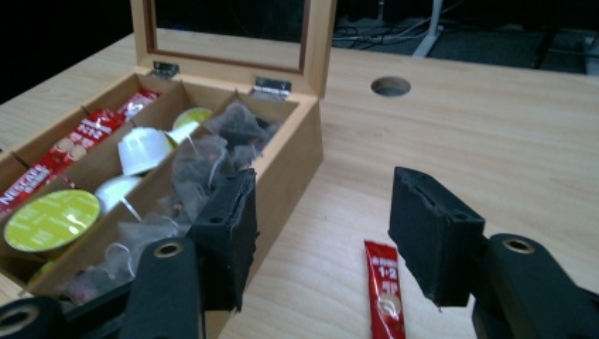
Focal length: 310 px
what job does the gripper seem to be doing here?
picking up or sorting coffee sachets
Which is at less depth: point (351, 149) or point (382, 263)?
Point (382, 263).
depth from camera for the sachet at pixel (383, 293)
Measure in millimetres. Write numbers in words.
Two hundred six millimetres.
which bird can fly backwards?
Hummingbirds can fly backwards.
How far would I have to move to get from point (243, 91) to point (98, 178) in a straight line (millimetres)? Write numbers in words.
One hundred forty-four millimetres.
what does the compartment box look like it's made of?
light-coloured wood
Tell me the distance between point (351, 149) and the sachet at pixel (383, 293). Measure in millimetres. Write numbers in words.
One hundred fifty-six millimetres.
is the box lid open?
Yes, the lid is propped open.
